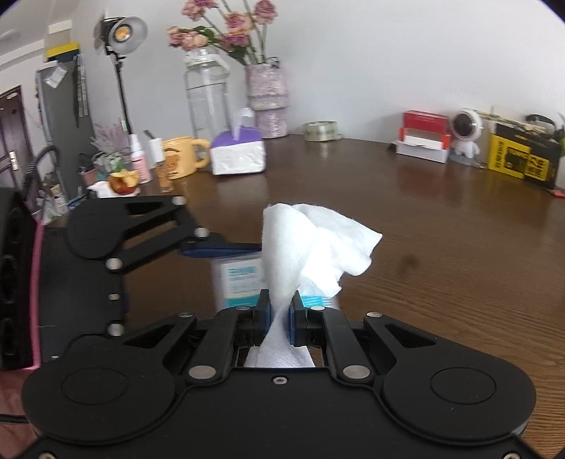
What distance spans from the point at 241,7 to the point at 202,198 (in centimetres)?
67.5

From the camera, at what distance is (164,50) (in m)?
0.963

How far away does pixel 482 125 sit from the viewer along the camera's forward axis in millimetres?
443

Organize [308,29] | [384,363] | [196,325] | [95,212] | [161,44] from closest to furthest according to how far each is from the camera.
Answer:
[384,363] < [196,325] < [95,212] < [308,29] < [161,44]

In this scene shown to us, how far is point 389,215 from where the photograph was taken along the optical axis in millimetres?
320

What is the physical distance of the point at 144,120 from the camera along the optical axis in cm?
129.2

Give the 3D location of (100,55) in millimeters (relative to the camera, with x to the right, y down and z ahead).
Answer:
(-1472, -1461, 1408)

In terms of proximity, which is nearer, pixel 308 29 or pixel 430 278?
pixel 430 278

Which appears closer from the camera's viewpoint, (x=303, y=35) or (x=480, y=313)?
(x=480, y=313)

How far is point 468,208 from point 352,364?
14.72 inches

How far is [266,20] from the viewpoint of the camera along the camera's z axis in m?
0.524

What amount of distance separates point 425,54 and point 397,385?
72.2cm

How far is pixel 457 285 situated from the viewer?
20.0 centimetres

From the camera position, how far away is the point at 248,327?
0.298 ft

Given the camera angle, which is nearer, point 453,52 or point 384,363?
point 384,363

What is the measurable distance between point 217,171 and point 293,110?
16.94 inches

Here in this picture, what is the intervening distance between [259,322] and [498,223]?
367 millimetres

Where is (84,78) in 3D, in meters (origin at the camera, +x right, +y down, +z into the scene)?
(-1.929, -1.533, 1.719)

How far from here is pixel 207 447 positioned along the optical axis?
1.35 inches

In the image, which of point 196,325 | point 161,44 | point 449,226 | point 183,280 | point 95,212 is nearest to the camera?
point 196,325

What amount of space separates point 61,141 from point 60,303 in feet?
9.519

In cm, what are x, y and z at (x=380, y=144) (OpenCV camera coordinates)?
(27.1, -23.7, 63.8)

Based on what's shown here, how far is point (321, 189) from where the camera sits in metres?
0.408
